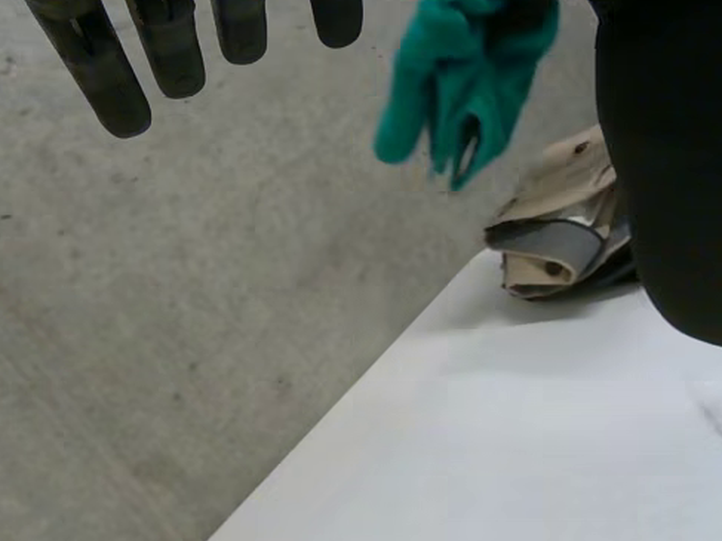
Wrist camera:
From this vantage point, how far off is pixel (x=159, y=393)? Around 67.6 cm.
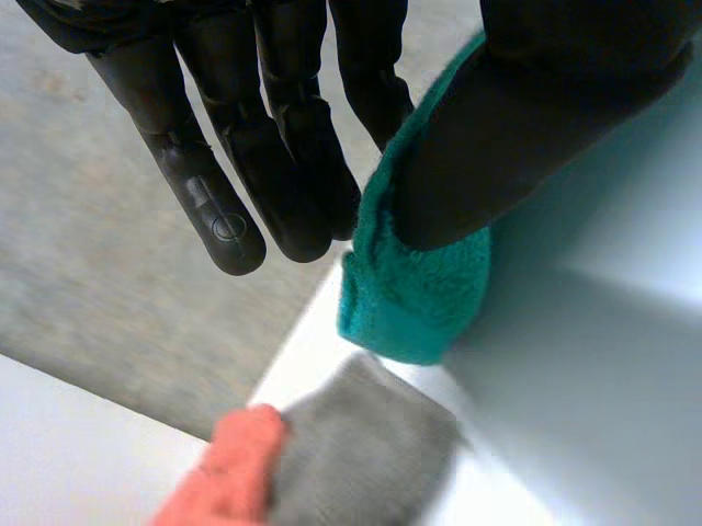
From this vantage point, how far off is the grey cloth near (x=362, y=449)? Around 21.5 cm.
